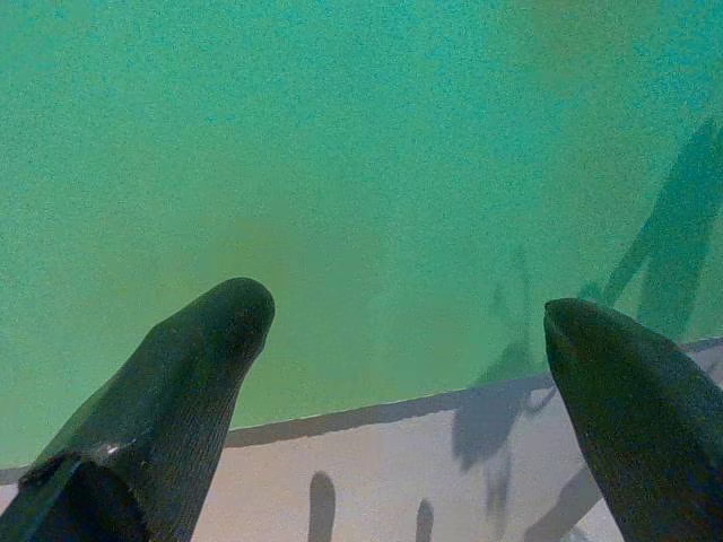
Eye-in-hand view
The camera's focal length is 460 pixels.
Range to the point at column 45, row 288 (meters)? Answer in JSON.
=> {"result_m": 0.143}
Along the viewing direction, how far away is the point at column 306, row 253 (meters)? Answer in JSON.
=> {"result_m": 0.167}
Range to the point at column 604, row 173 (meters)? Answer in JSON.
=> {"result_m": 0.204}
the depth at the point at column 202, row 145 (meters)? Answer in JSON.
=> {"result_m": 0.133}
am i right that the point at column 337, row 58 is further from camera than the point at column 398, row 162
Answer in JSON.
=> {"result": false}
Estimate how far from the lens the point at column 584, row 280 is. Give it in meters. Answer in JSON.
=> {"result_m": 0.250}
